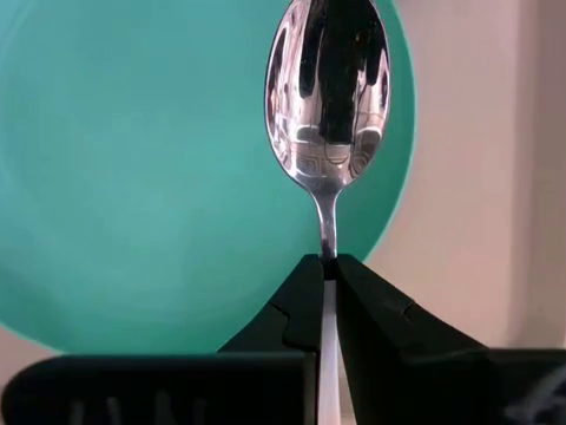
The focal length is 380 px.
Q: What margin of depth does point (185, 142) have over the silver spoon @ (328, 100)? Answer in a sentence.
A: The range offset of point (185, 142) beyond the silver spoon @ (328, 100) is 12.1 cm.
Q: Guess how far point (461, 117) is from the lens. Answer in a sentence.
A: Point (461, 117) is at a depth of 22.8 cm.
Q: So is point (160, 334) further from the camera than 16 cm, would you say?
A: Yes
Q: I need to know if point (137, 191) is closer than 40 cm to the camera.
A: Yes
